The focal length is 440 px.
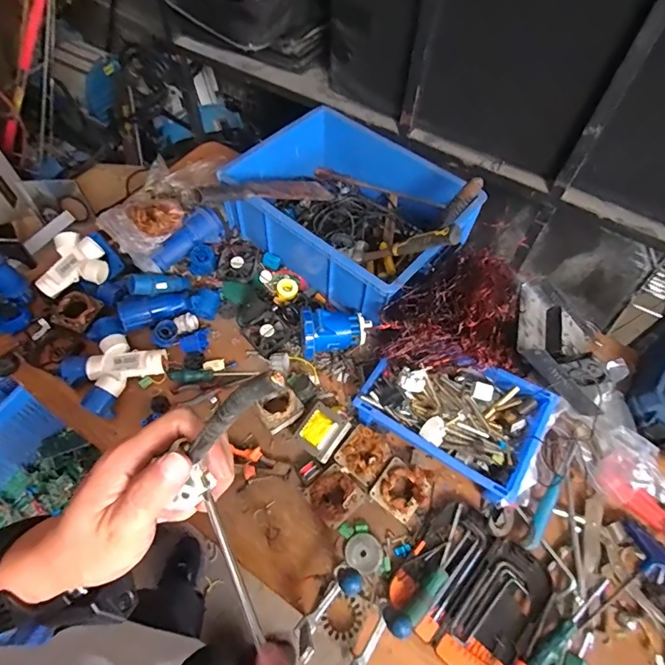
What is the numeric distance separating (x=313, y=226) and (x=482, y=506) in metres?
0.686

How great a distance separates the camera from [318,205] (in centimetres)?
105.2

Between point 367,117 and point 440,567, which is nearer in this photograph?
point 440,567

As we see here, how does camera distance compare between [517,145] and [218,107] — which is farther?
[218,107]

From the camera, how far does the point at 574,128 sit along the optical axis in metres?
0.901

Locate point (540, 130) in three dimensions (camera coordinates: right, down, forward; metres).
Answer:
(0.443, -0.431, 0.946)

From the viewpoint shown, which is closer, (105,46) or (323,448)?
(323,448)

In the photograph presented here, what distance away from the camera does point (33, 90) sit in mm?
1785

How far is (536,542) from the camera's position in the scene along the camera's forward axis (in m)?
0.745

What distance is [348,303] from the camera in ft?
3.200

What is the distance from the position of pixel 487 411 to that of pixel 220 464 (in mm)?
656

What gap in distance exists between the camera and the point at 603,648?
2.330 ft

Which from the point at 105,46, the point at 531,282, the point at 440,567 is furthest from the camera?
the point at 105,46

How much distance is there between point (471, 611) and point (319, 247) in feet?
2.218

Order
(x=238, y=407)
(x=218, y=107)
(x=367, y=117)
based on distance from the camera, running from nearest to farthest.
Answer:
(x=238, y=407), (x=367, y=117), (x=218, y=107)

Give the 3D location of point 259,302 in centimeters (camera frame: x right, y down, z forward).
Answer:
(-15.3, -6.3, 92.8)

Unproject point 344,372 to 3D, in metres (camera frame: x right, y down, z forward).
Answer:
(0.026, 0.083, 0.927)

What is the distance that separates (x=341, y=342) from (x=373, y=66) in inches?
26.44

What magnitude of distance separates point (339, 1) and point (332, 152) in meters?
0.335

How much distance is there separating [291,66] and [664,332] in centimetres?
108.2

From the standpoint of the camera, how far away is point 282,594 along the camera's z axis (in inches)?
28.98

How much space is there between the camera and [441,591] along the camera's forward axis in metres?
0.719

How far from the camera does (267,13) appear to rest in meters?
1.031
